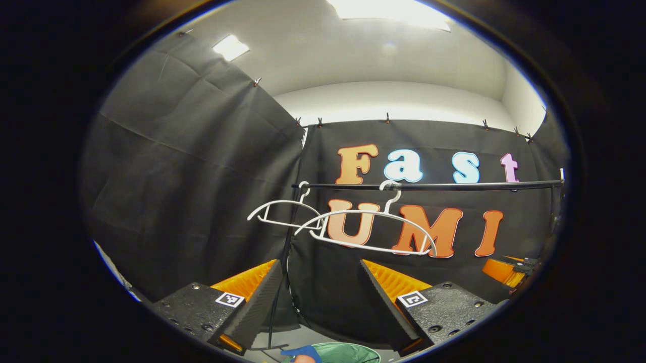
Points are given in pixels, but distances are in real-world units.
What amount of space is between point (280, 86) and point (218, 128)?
2.582 meters

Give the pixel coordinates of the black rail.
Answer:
(454,185)

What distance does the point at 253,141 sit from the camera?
854 millimetres

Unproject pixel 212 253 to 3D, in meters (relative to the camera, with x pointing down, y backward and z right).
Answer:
(0.381, -0.573, -0.529)

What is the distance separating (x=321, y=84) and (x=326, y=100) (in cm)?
48.0

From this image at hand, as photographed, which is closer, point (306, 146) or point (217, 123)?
point (217, 123)

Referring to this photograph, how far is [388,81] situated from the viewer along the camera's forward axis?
1951 millimetres

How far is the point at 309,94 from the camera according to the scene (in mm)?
2556

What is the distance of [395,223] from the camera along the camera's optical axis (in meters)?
0.796

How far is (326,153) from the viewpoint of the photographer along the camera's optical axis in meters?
1.214

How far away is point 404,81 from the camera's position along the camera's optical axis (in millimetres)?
1836

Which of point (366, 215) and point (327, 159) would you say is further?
point (327, 159)

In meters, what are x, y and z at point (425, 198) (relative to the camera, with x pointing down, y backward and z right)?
(0.096, -0.760, 0.568)

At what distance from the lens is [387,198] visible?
86.6 cm

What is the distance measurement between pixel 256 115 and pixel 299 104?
2.046 meters

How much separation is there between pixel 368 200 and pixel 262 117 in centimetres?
87.9

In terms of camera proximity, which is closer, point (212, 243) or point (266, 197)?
point (212, 243)

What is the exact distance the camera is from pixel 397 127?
1012mm
